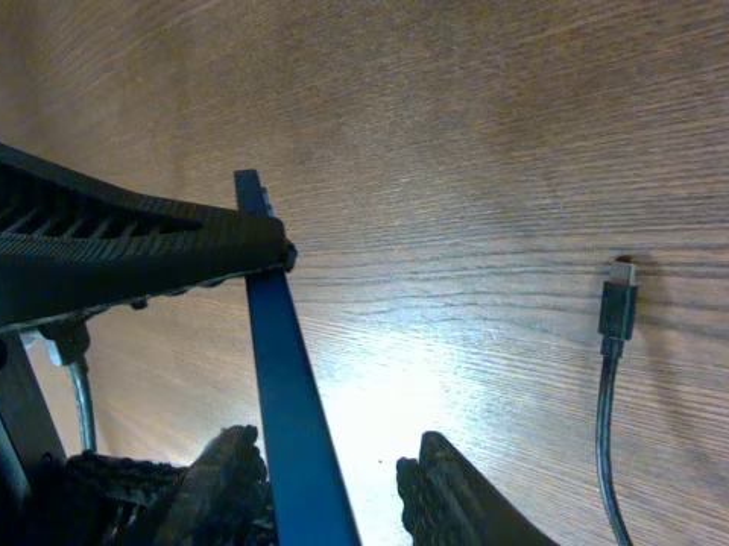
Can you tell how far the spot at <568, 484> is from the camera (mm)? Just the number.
211
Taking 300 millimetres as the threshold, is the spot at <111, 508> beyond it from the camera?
no
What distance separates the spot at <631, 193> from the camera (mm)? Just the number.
160
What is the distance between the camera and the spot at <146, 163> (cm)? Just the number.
36.4
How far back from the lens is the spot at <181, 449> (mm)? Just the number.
518
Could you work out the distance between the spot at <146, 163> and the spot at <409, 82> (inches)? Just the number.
9.7
